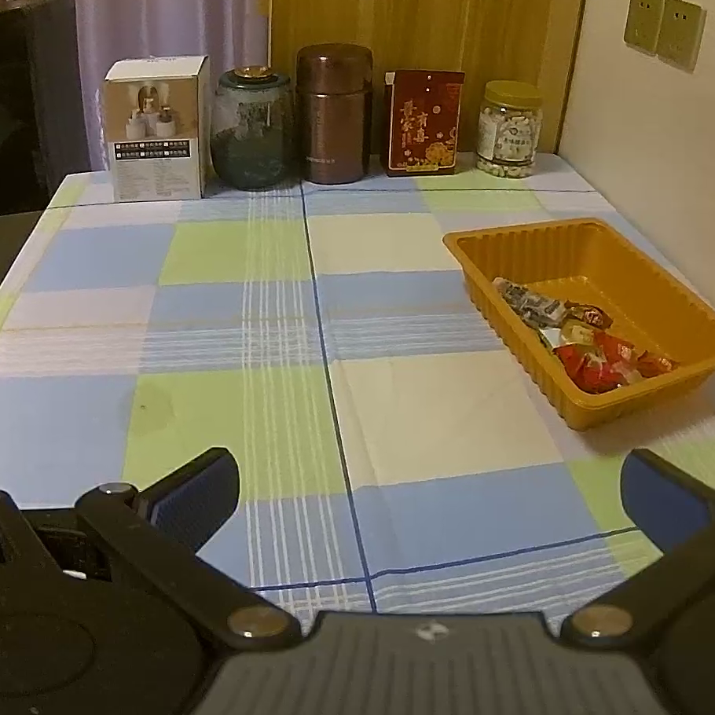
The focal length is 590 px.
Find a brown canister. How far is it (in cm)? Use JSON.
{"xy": [335, 74], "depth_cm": 76.3}
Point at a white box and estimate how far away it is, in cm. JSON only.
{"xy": [155, 102], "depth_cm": 67.9}
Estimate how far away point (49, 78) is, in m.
0.815
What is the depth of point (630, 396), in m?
0.431
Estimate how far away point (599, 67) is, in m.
0.868
